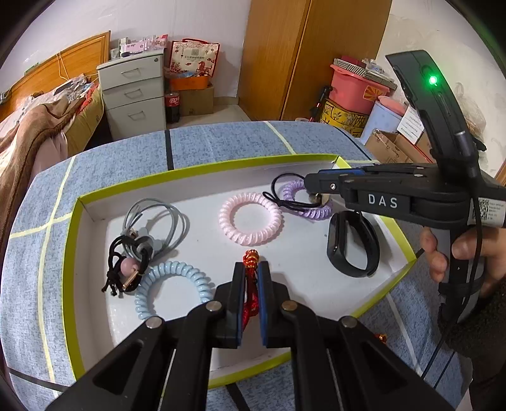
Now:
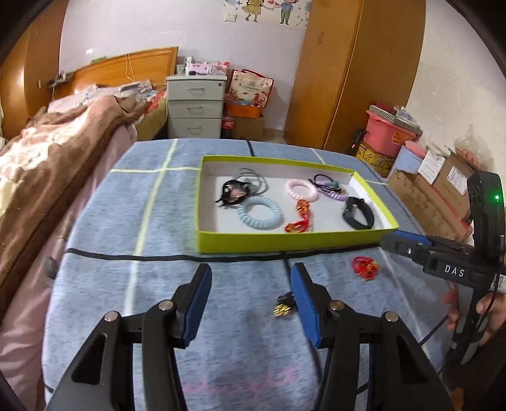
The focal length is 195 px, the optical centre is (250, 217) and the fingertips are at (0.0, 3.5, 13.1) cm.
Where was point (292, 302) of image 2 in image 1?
out of view
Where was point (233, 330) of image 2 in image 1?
out of view
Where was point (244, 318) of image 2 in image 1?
out of view
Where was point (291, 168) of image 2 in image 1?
[233, 174]
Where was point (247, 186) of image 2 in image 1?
[144, 246]
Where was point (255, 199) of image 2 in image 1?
[161, 269]
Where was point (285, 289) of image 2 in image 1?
out of view
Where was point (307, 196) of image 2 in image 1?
[263, 230]
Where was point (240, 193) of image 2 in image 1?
[133, 264]
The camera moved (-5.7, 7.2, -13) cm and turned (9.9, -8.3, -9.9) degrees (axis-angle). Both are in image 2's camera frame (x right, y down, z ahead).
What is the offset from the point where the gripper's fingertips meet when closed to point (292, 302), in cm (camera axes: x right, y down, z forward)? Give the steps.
Match in image 1: out of view, so can't triangulate
Depth by eye ≈ 15.9 cm
Right of the camera ≈ 3.7 cm
Down from the camera ≈ 7.6 cm
From the fingertips = (right, down, depth) − fingertips = (3.7, 7.6, 15.9) − (0.0, 3.5, 13.1) = (3.7, 4.1, 2.8) cm
Between the fingers? no
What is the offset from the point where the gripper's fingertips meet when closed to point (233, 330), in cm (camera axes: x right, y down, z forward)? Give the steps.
Match in image 1: out of view, so can't triangulate
Depth by eye ≈ 14.2 cm
Right of the camera ≈ -1.4 cm
Down from the camera ≈ 9.4 cm
From the fingertips = (right, down, depth) − fingertips = (-1.4, 9.4, 14.2) − (0.0, 3.5, 13.1) = (-1.4, 5.9, 1.1) cm
Between the fingers? no
